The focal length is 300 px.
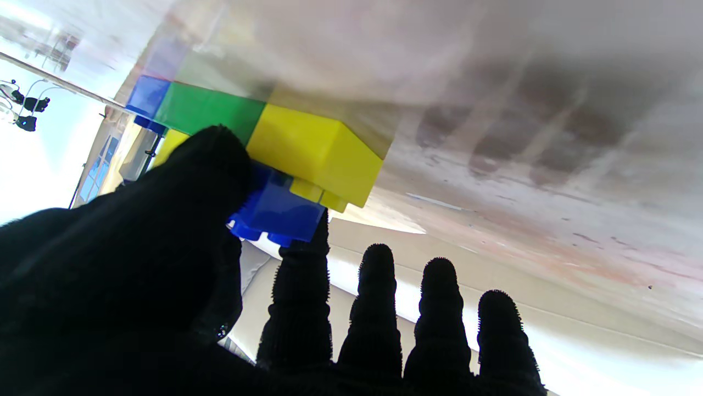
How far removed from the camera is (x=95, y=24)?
8.8cm

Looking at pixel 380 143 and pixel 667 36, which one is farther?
pixel 380 143

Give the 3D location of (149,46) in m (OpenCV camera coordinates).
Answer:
(-0.060, -0.046, 0.087)

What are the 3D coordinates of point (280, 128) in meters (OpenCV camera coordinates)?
(-0.021, -0.021, 0.086)

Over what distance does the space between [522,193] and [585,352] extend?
399 millimetres

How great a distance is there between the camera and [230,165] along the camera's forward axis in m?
0.076

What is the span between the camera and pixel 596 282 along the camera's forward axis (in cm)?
22.0

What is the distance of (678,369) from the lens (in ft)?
1.015

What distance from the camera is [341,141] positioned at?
0.267 ft

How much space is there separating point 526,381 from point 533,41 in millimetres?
118

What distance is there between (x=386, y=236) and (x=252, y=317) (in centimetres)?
36.2

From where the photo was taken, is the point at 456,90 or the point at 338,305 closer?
the point at 456,90

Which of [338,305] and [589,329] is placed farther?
[338,305]

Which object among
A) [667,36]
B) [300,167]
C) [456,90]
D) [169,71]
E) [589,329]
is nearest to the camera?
[667,36]

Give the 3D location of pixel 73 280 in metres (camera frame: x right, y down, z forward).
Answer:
(-0.047, 0.013, 0.049)

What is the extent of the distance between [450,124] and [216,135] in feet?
0.184

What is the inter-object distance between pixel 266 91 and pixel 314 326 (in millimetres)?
84

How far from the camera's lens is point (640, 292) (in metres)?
0.170

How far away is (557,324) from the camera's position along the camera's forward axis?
1.231 ft

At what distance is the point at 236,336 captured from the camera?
0.667m

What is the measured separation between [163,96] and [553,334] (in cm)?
46.3

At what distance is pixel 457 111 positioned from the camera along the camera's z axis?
51 millimetres

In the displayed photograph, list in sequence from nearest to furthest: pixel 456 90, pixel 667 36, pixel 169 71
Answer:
pixel 667 36
pixel 456 90
pixel 169 71
